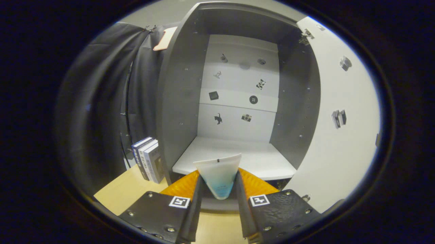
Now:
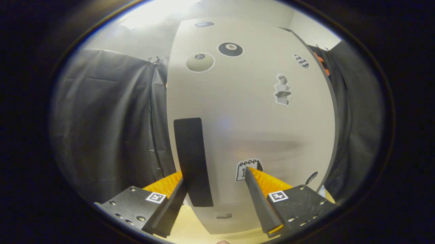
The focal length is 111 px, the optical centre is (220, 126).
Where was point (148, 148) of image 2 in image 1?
[120, 111]
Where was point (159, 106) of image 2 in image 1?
[140, 66]
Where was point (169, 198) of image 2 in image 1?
on the gripper
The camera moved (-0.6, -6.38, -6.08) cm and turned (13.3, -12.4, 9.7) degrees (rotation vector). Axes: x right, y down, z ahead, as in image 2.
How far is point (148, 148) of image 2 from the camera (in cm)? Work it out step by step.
In image 1: (120, 111)
Lens distortion: too large to triangulate
Depth by eye ≈ 71.4 cm
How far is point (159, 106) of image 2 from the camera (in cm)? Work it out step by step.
In image 1: (140, 66)
Lens distortion: too large to triangulate
Depth by eye ≈ 75.0 cm
